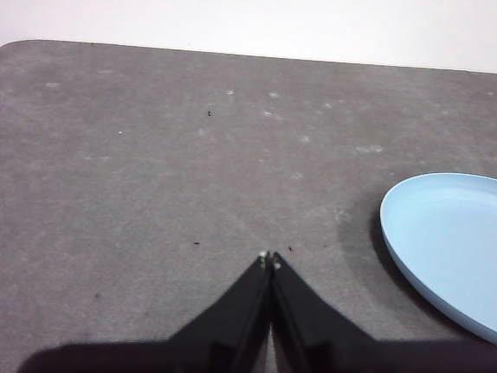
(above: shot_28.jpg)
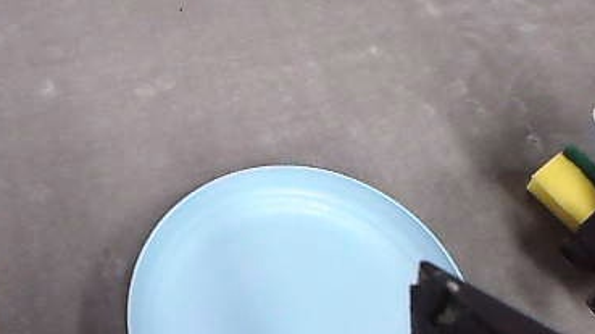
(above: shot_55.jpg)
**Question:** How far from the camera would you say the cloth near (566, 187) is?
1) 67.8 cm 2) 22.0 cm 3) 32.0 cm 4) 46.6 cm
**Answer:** 4

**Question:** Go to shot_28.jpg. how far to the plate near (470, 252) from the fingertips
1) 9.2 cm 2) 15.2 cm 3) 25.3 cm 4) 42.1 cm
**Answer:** 3

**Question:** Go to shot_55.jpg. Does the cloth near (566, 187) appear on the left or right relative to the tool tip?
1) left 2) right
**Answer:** 2

